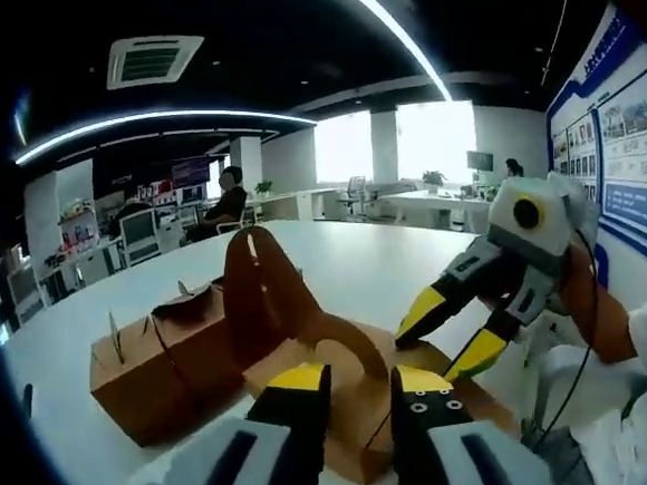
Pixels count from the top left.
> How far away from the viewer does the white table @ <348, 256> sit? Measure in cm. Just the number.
59.6
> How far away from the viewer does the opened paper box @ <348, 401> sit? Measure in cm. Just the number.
11.1
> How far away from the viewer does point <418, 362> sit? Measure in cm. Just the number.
12.9
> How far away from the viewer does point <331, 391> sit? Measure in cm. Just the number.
11.9
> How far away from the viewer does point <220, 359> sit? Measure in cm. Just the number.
20.2
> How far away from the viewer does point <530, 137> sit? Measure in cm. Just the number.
263.3
